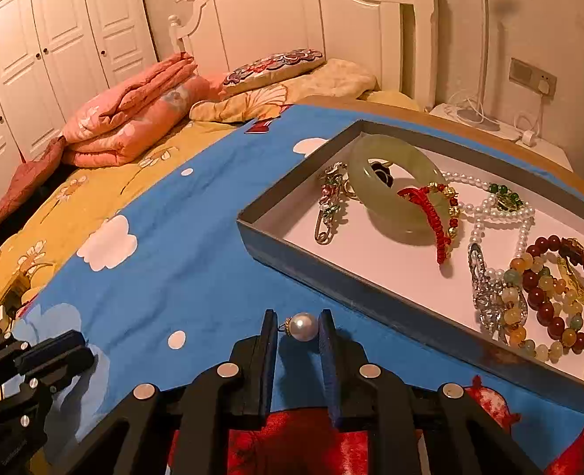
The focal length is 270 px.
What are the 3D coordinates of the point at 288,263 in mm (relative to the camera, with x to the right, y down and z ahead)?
(-2, 14, 148)

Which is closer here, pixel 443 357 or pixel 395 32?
pixel 443 357

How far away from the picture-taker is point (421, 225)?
14.7cm

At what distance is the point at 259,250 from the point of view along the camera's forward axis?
0.160m

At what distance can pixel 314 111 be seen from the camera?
1.109ft

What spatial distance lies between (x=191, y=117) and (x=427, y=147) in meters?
0.946

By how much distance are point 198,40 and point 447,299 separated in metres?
1.770

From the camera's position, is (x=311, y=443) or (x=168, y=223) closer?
(x=311, y=443)

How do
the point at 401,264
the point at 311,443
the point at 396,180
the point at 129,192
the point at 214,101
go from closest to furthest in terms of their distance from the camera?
the point at 311,443
the point at 401,264
the point at 396,180
the point at 129,192
the point at 214,101

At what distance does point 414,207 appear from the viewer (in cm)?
14.4

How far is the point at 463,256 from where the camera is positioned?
5.85 inches

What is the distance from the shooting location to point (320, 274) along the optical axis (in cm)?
13.5

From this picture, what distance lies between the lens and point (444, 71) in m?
0.715

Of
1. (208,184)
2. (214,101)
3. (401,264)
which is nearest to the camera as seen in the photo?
(401,264)

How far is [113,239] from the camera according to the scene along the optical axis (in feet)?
0.689

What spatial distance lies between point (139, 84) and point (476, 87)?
119.9 centimetres

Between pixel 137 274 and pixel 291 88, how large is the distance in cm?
72.3

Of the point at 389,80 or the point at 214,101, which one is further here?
the point at 214,101

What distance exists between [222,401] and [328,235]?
0.128 meters

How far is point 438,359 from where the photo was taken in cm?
11.0

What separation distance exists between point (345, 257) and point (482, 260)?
8.2cm

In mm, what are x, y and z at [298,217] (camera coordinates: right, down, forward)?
(5, -14, 192)

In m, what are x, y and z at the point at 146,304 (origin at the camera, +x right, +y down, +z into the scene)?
(-0.097, 0.043, 0.158)
